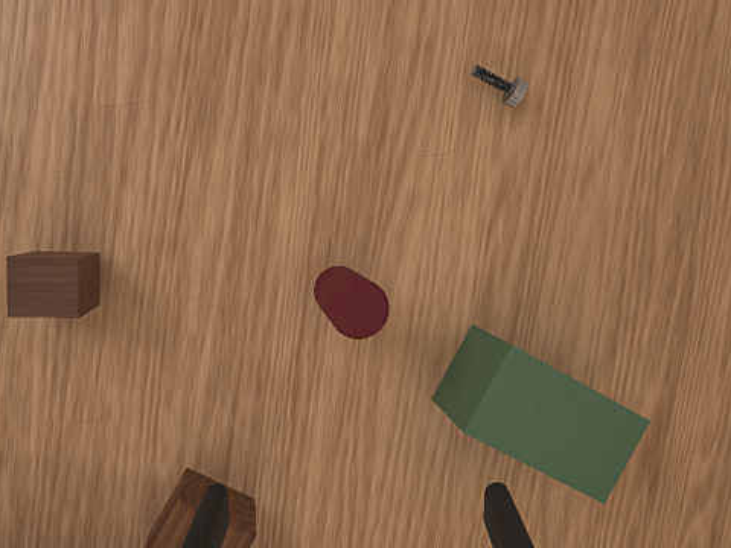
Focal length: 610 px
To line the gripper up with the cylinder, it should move 0.2 cm to the left and 2.3 cm up.
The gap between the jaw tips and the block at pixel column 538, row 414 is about 15.7 cm.
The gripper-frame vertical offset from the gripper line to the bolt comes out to 11.4 cm up.
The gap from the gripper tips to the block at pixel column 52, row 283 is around 17.0 cm.
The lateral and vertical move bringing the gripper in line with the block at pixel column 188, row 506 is 7.3 cm to the left and 7.1 cm down.
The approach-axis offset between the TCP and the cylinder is 10.8 cm.
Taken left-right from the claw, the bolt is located 7.3 cm to the right.
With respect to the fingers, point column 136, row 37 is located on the left.
